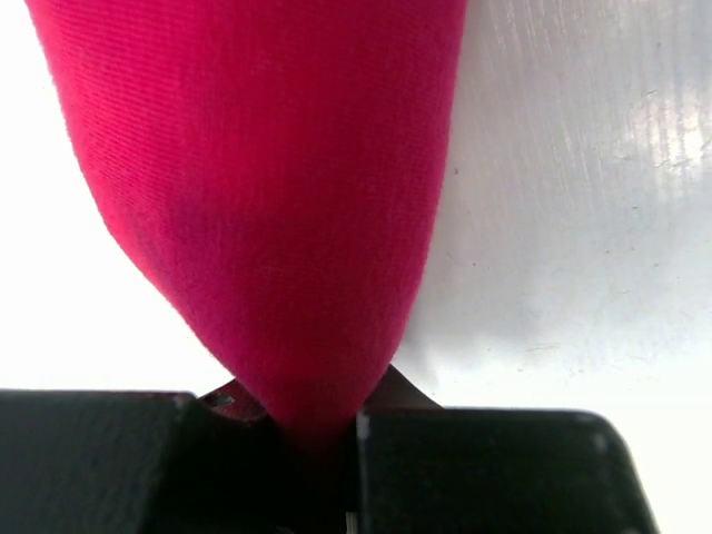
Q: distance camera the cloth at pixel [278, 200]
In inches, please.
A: 2.9 inches.
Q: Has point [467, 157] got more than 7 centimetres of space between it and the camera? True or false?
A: True.
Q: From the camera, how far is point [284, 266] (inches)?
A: 2.9 inches.
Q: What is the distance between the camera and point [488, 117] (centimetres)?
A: 10.7 centimetres.
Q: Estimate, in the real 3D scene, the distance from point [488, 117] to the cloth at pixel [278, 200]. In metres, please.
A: 0.062 metres.
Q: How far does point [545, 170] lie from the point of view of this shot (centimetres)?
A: 11.0 centimetres.
